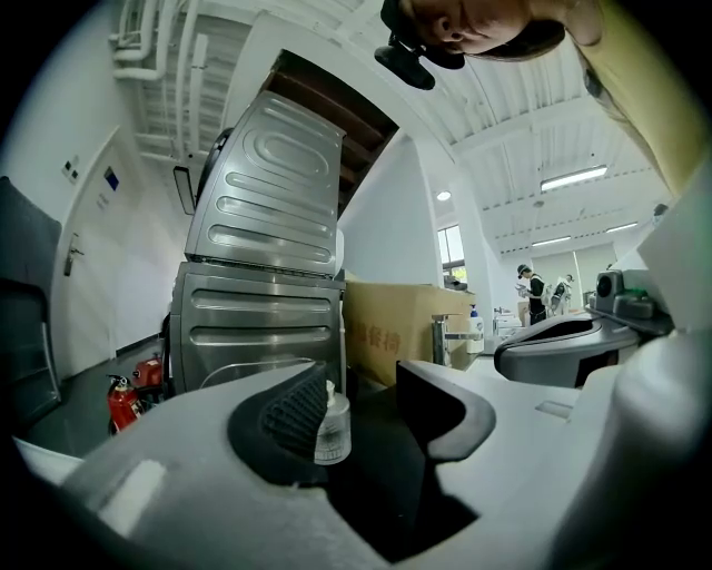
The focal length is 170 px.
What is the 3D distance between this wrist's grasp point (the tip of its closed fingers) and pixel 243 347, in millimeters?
436

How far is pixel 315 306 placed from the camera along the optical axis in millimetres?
545

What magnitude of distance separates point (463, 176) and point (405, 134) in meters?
0.940

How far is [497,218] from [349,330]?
414.2 cm

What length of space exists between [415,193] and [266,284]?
4.444 feet

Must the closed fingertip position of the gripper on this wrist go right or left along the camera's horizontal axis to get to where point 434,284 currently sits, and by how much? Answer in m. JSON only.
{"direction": "right", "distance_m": 0.521}

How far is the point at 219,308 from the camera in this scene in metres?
0.356

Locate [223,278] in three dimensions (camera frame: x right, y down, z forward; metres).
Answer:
(-0.353, -0.009, 0.368)

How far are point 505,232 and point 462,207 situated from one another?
3261mm

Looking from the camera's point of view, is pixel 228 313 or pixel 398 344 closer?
pixel 228 313

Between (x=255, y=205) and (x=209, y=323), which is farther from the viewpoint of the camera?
(x=255, y=205)

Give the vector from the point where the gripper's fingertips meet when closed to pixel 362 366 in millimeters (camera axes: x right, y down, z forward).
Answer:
(9, 351, 643)

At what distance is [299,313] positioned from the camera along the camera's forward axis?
0.505 m

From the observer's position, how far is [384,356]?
25.58 inches

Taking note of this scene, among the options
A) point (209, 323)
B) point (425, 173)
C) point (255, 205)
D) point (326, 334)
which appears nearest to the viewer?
point (209, 323)

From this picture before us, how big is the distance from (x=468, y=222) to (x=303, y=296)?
2.017 meters

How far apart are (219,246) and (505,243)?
637.8 cm

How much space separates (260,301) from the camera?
1.414 ft

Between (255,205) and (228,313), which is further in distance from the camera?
(255,205)

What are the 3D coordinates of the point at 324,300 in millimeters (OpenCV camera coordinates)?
(-118, 61, 569)

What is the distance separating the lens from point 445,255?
6.188m

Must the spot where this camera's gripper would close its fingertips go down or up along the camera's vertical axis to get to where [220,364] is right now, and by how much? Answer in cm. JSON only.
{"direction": "down", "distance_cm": 15.9}

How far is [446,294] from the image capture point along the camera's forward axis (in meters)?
0.586

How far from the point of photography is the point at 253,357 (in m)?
0.395

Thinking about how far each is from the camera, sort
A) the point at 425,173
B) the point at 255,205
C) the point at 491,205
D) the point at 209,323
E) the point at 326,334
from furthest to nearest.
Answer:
the point at 491,205
the point at 425,173
the point at 326,334
the point at 255,205
the point at 209,323

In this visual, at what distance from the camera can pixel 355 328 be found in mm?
797

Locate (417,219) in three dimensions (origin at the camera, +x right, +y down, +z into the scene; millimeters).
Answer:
(471, -500, 1252)
